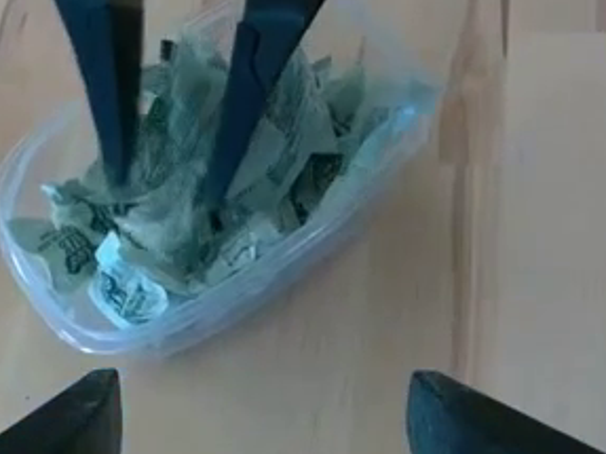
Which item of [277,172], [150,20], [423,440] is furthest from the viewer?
[150,20]

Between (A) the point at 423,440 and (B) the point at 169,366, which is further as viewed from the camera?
(B) the point at 169,366

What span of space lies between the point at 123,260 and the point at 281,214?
5.0 cm

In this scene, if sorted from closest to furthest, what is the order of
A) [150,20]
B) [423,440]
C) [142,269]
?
[423,440]
[142,269]
[150,20]

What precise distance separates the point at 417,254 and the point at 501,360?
0.151ft

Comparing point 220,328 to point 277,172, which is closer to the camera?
point 277,172

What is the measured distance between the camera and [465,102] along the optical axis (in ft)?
0.92

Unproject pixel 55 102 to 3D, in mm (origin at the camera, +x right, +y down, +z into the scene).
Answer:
(-110, -56, 297)

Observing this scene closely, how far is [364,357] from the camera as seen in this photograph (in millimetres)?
235

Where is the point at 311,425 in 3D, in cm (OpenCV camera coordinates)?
(0.2, 6.6, 22.6)

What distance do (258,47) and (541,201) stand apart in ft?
0.42

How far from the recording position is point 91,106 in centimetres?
18.5

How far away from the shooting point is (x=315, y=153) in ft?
0.75

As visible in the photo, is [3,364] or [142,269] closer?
[142,269]

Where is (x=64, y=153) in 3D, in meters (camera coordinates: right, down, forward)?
(-0.089, -0.028, 0.248)

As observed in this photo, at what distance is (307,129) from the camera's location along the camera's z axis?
0.743 ft

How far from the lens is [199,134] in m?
0.22

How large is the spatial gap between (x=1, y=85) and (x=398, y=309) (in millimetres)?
205

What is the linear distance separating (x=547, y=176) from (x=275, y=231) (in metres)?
0.11

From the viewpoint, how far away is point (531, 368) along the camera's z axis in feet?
0.76

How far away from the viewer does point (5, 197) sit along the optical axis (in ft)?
0.73

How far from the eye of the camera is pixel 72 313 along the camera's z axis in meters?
0.20

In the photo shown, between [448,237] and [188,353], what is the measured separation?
10.1 cm
